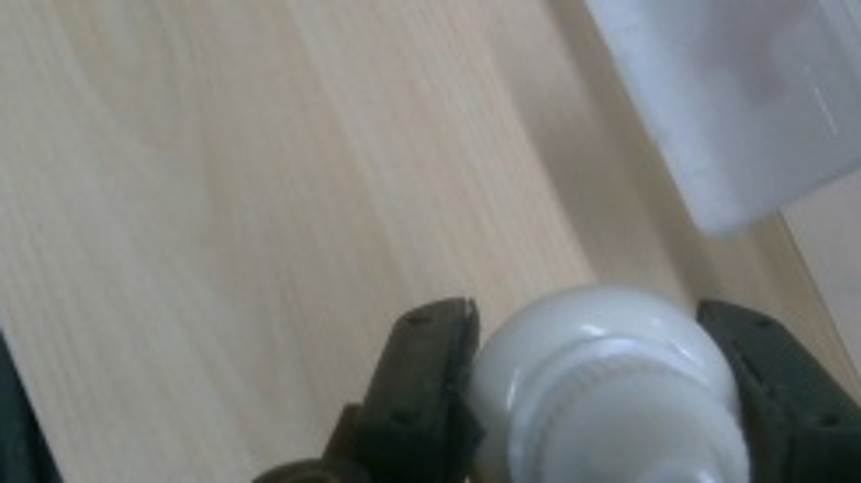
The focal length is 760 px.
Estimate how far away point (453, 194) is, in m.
0.216
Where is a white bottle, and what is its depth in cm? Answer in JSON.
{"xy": [610, 456], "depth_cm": 7.1}
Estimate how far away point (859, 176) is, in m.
0.218
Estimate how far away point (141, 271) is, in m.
0.213
